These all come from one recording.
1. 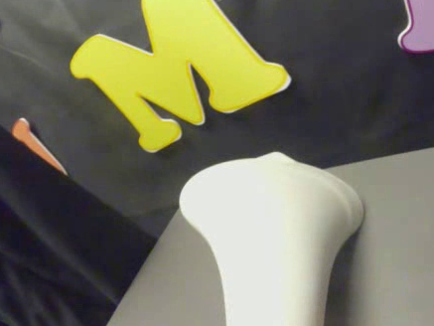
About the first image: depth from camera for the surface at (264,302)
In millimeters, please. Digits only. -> 114
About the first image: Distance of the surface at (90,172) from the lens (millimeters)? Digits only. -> 711
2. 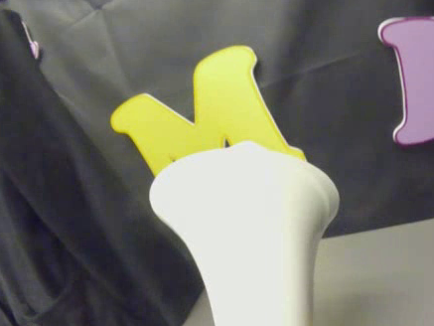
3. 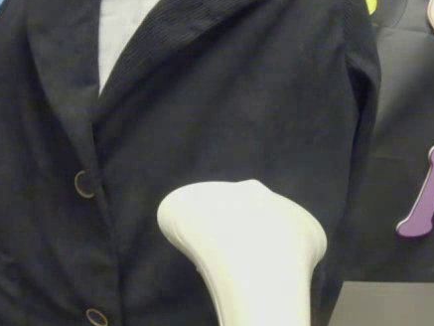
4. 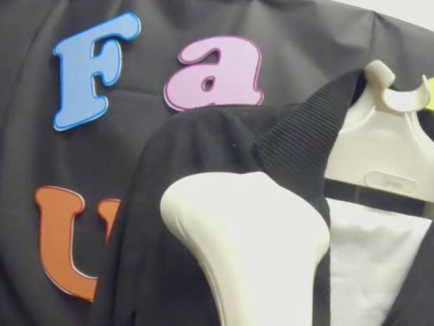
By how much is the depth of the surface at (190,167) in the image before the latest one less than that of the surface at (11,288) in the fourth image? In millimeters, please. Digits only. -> 452
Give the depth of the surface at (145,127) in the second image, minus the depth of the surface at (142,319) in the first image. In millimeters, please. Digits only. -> 426
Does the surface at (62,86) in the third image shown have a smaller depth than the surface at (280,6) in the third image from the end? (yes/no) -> Yes
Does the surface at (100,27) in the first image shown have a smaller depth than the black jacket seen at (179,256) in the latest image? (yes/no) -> No
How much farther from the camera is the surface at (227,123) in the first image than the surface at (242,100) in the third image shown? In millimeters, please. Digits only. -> 314
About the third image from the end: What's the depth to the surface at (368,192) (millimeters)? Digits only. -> 603
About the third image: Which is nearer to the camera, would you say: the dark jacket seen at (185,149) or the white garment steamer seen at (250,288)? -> white garment steamer
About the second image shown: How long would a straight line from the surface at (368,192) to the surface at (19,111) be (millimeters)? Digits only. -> 608
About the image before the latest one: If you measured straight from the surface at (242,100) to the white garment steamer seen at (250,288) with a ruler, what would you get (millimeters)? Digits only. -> 160
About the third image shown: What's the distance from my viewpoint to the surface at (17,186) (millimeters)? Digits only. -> 236
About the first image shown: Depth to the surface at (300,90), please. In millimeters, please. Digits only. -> 489
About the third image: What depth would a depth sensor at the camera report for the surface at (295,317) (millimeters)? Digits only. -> 109
